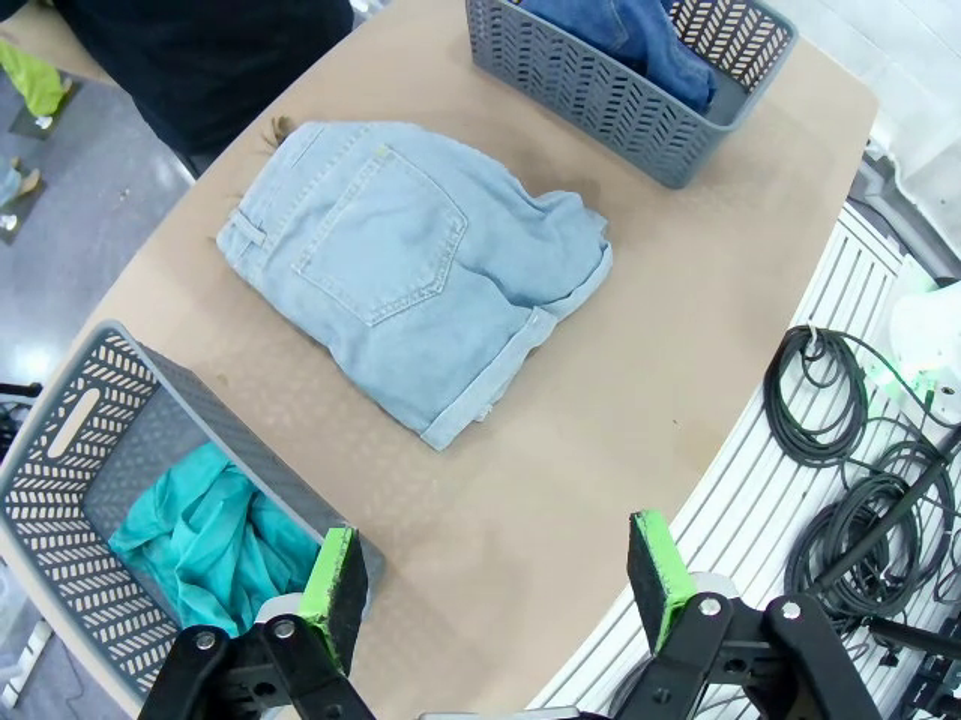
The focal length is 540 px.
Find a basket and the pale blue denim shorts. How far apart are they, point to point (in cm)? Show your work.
Basket: at (745, 41), depth ≈ 48.3 cm
Pale blue denim shorts: at (388, 239), depth ≈ 41.7 cm
Difference in the image plane ≈ 45.6 cm
Depth difference = 48.3 - 41.7 = 6.6 cm
Total distance = √(difference in the image plane² + depth difference²) = √(45.6² + 6.6²) = 46.1 cm
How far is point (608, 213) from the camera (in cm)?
51.0
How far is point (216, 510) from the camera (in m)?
0.369
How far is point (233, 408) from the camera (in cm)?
47.0
